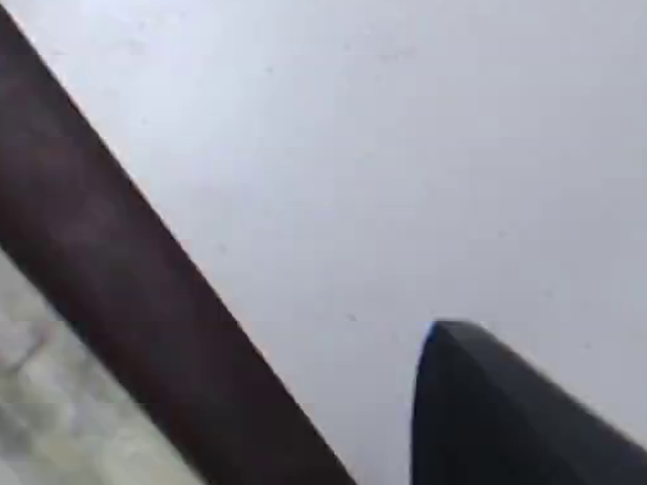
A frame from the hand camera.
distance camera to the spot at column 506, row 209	0.196 m
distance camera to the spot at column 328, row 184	0.191 m
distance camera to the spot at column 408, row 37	0.198 m
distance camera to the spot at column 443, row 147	0.196 m
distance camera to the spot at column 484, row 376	0.105 m
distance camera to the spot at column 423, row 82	0.197 m
